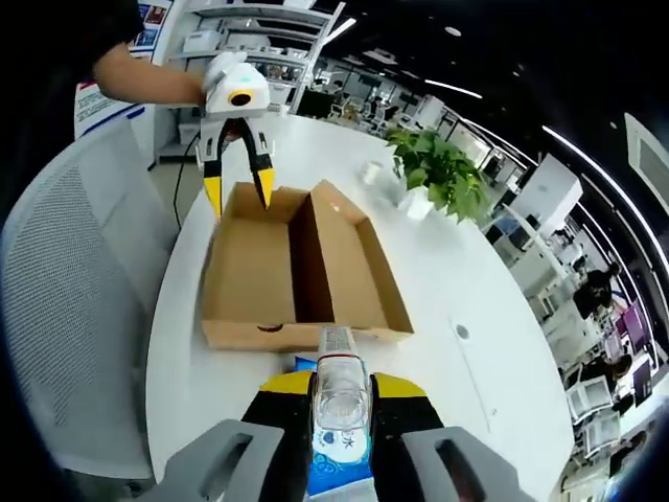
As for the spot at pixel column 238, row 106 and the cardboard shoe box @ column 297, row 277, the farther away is the cardboard shoe box @ column 297, row 277.
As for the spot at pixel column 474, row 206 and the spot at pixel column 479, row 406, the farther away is the spot at pixel column 474, row 206.
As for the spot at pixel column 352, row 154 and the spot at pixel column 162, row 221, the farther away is the spot at pixel column 352, row 154.
